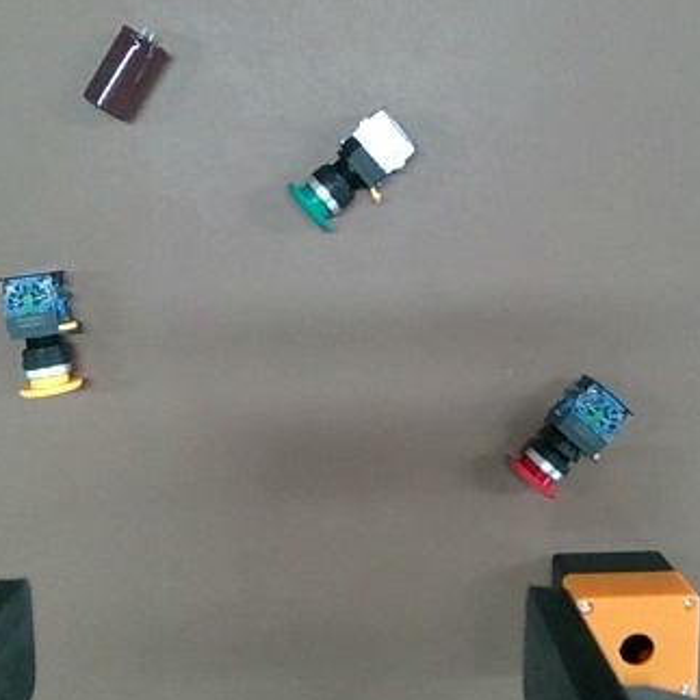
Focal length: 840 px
fingers -> the dark maroon component: lateral, vertical, depth? Give it in mm. No need to be exact.
Answer:
Left: 115 mm, up: 153 mm, forward: 363 mm.
